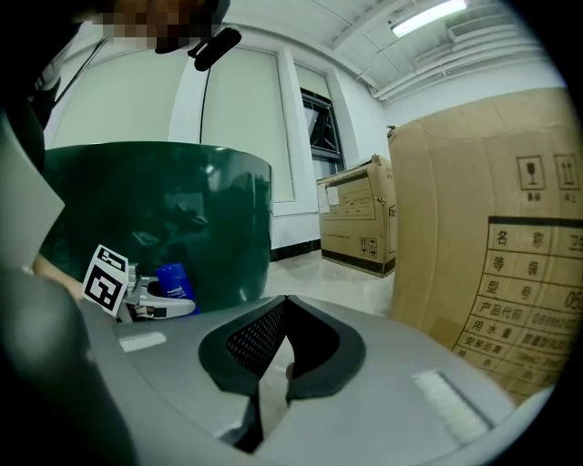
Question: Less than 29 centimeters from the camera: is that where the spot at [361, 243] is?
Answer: no

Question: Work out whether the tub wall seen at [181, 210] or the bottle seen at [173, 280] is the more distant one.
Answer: the tub wall

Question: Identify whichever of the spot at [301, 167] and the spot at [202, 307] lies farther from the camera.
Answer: the spot at [301, 167]

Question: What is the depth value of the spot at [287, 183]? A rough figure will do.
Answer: 119 centimeters

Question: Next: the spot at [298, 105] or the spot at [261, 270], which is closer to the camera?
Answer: the spot at [261, 270]

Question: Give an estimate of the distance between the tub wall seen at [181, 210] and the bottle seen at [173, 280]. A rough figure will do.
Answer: 15 centimeters

